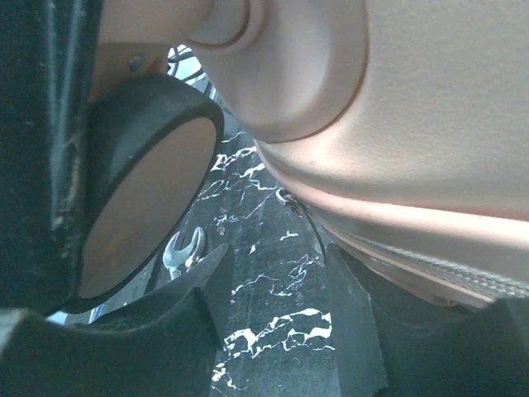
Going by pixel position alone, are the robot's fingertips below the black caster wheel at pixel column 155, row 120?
yes
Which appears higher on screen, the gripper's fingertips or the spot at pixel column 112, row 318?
the gripper's fingertips
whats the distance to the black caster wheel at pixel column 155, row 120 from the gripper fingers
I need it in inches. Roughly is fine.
3
